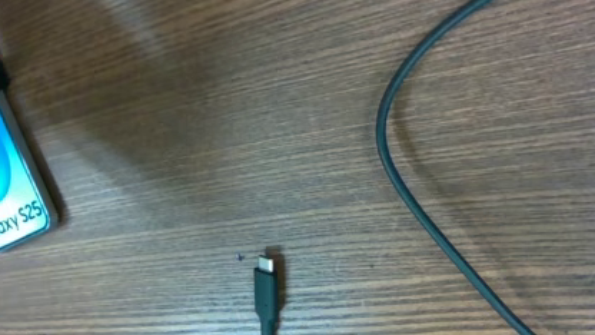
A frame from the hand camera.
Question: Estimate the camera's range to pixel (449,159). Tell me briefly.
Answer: Roughly 7.1 in from the viewpoint.

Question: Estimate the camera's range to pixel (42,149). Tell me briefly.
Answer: Roughly 9.7 in from the viewpoint.

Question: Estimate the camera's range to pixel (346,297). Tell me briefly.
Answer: Roughly 8.0 in from the viewpoint.

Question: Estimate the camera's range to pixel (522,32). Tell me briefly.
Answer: Roughly 6.5 in from the viewpoint.

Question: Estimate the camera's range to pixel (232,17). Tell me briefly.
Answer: Roughly 7.8 in from the viewpoint.

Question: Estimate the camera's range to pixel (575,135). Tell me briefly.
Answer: Roughly 6.5 in from the viewpoint.

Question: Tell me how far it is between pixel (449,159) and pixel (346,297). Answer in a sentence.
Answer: It comes to 2.9 in.

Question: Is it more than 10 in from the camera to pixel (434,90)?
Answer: No

